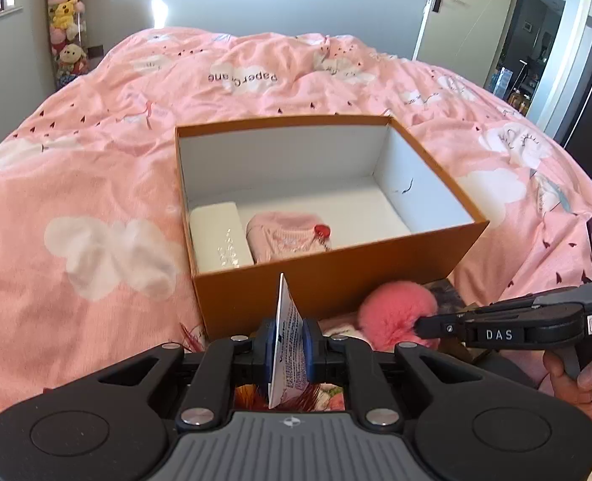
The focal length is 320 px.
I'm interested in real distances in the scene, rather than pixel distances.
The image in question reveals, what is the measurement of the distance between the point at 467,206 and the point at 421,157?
9.7cm

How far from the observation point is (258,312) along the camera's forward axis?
0.867 ft

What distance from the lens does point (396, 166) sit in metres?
0.433

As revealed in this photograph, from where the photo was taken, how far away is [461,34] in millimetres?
1761

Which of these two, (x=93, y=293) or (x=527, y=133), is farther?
(x=527, y=133)

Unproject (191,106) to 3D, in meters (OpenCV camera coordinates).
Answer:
(-0.209, -0.271, 0.571)

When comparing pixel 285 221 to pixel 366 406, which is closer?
pixel 366 406

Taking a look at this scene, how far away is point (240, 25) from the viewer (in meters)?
1.740

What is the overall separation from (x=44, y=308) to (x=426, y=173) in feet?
1.426

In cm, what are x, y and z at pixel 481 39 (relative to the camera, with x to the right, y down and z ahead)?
(146.6, -159.8, 179.0)

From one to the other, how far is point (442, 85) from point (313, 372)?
1.211 metres

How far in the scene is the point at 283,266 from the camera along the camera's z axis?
227 millimetres

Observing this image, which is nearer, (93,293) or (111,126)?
(93,293)

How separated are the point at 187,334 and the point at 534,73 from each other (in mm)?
5083

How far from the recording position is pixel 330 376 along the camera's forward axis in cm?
9.6

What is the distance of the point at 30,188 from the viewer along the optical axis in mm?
257

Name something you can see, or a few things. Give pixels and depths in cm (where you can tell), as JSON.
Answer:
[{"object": "pink bed cover", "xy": [79, 179], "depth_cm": 31.0}, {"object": "pink bedcover", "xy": [91, 145]}, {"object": "orange box", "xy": [332, 280], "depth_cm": 26.6}]

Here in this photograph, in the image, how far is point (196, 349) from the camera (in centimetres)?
26.3
